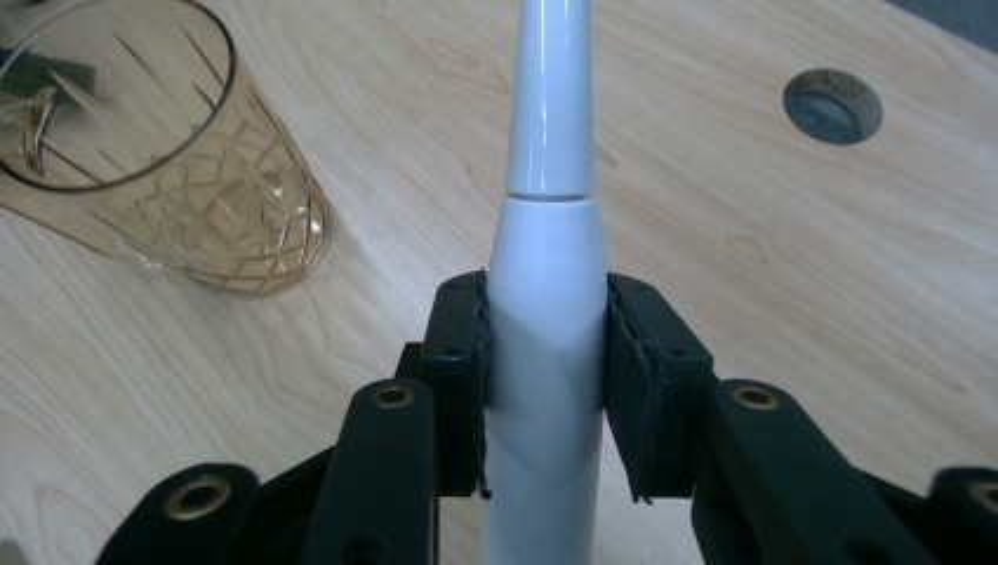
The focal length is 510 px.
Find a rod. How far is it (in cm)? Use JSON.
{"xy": [554, 116], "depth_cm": 8.4}
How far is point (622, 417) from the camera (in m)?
0.088
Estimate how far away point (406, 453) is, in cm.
6.1
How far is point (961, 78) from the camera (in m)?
0.265
